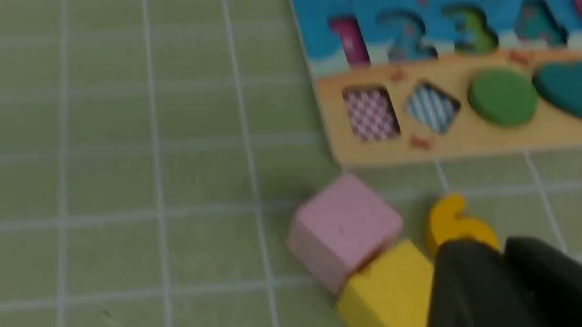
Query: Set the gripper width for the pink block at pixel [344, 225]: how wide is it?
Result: ~0.049 m
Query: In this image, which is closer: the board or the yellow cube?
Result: the yellow cube
